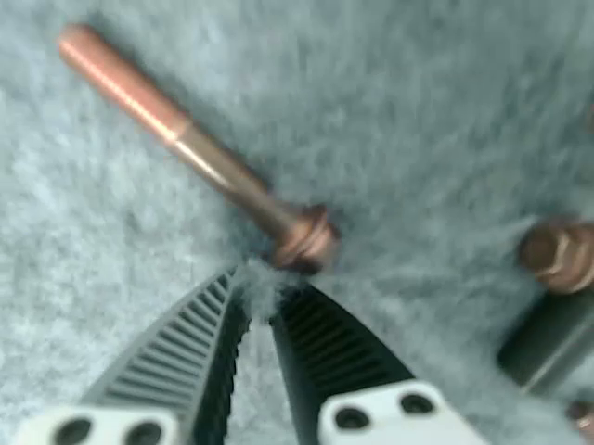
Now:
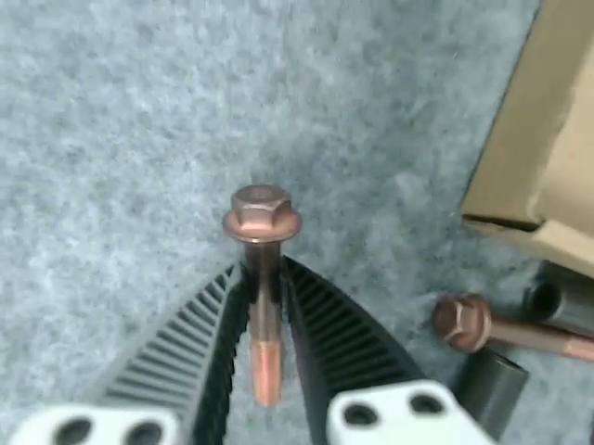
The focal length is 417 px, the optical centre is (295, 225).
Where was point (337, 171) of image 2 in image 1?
[419, 42]
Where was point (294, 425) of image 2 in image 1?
hidden
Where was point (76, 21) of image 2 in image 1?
out of view
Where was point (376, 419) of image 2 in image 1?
on the gripper
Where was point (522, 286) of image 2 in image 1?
out of view
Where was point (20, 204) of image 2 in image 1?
out of view
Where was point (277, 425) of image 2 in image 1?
hidden
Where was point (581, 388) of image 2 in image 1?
out of view
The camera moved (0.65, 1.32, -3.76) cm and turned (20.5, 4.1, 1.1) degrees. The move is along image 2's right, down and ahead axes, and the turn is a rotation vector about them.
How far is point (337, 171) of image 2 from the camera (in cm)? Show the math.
Match in image 1: (419, 42)
Lens distortion: small
Without the rotation = (419, 42) rotated by (-20.5, -4.1, -1.1) degrees = (376, 202)
Disparity in x = 376 − 337 = 39 px
Pixels from centre = 376 − 295 = 81 px
Depth = (focal length × move right − pixels from centre × move ahead) ÷ disparity = (417 × 0.65 − 81 × (-3.76)) ÷ 39 = (271.05 − (-304.56)) ÷ 39 = 575.61 ÷ 39 = 14.8 cm
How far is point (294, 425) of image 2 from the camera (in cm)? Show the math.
Match in image 1: hidden, so can't triangulate
Depth by eye ≈ 14.9 cm
